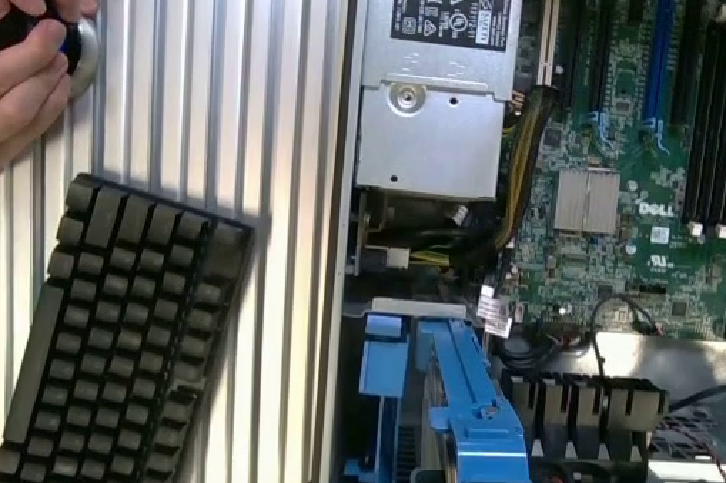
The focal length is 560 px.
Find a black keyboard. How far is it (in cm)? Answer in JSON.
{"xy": [139, 294], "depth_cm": 37.4}
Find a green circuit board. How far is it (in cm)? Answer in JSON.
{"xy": [699, 282], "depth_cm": 40.9}
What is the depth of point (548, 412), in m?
0.34
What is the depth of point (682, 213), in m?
0.40
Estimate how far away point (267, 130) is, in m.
0.41
